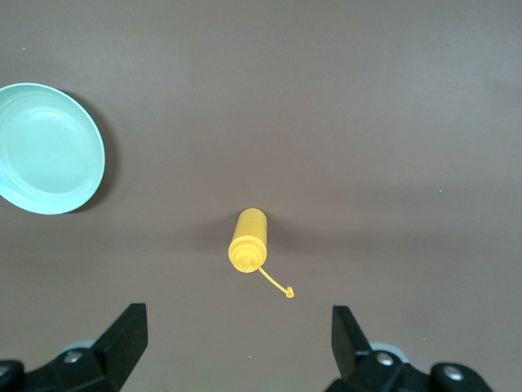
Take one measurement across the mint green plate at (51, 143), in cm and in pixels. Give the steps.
Real size ≈ 19.3 cm
Edge pixels: (52, 88), (52, 213)
Apparent size = 213 − 88 = 125 px
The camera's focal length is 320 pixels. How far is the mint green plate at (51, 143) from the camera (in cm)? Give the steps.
Depth = focal length × real size ÷ apparent size = 320 × 19.3 ÷ 125 = 49.4 cm
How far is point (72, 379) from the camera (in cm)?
9.5
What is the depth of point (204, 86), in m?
0.472
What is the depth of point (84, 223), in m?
0.530
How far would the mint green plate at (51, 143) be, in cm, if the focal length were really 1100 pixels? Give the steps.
Depth = focal length × real size ÷ apparent size = 1100 × 19.3 ÷ 125 = 169.8 cm
